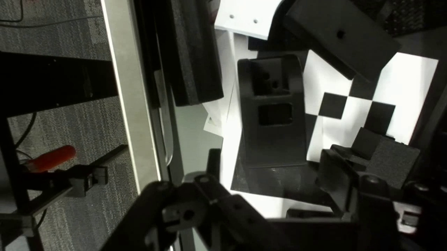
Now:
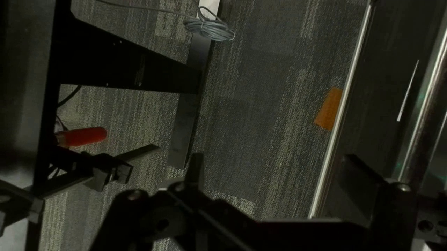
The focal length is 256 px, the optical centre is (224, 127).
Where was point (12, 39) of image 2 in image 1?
out of view
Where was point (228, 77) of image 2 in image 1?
hidden
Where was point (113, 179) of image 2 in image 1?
[92, 183]
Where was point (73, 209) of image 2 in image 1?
[79, 236]
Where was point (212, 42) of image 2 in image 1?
hidden
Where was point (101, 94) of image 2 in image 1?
[62, 120]
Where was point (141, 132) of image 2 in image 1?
[116, 142]
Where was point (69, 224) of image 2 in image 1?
out of view
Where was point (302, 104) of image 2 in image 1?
hidden
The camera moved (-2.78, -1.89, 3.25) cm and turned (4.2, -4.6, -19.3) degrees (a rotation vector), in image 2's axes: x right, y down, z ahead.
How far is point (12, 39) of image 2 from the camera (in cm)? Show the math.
Match in image 1: out of view, so can't triangulate
Depth by eye ~ 19.5 cm
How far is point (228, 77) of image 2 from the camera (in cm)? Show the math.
Match in image 1: hidden, so can't triangulate
Depth by eye ~ 91.1 cm
